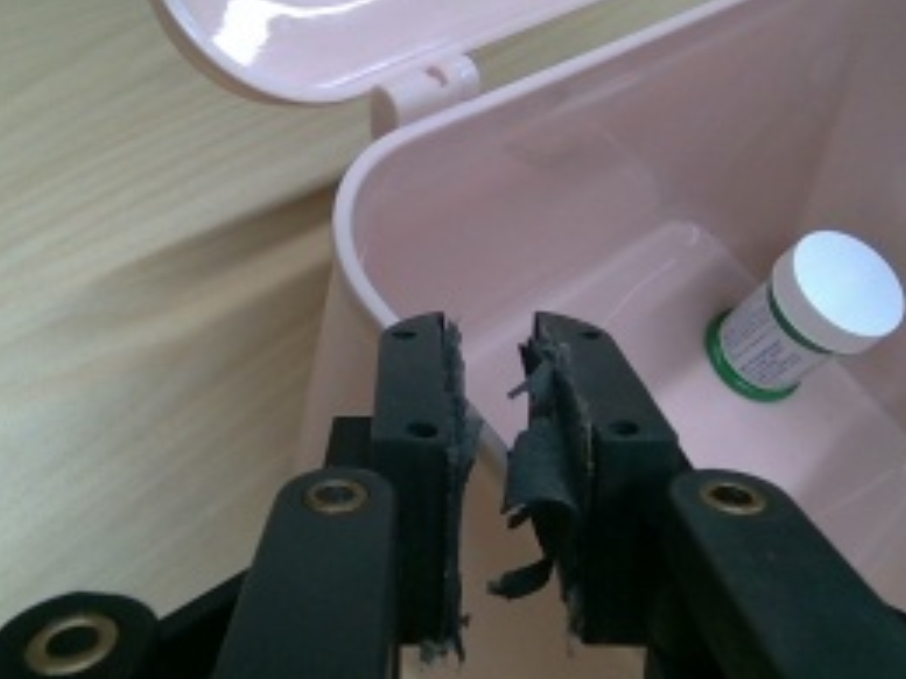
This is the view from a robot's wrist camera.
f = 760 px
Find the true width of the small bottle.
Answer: 3.2cm
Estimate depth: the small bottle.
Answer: 23.2cm
